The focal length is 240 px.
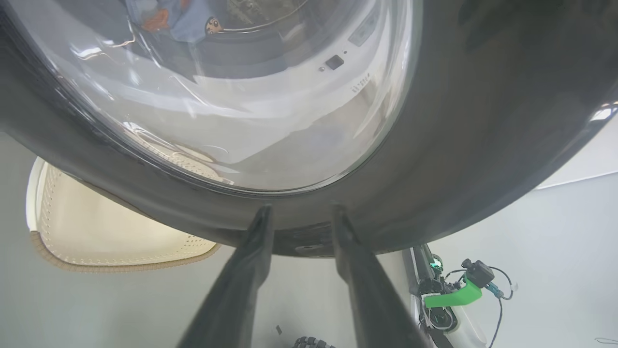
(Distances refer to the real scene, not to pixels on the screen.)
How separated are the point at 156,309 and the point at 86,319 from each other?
11.2 cm

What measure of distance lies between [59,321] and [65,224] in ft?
0.509

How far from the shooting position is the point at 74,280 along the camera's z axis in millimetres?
388

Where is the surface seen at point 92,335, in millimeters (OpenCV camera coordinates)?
(-366, 273, 382)

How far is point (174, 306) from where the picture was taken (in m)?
0.487

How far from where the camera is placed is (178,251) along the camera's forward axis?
525mm

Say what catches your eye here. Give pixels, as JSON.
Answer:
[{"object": "shiny washing machine door", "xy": [483, 145]}]

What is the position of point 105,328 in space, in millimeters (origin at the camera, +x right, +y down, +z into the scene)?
(-355, 270, 397)

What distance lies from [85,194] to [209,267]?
293mm

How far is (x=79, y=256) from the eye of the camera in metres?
0.402

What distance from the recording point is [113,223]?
460 mm

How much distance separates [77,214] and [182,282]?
0.240 meters

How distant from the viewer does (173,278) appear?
50.4 centimetres

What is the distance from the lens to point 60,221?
0.364 m

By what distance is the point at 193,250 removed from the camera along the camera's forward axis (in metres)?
0.532
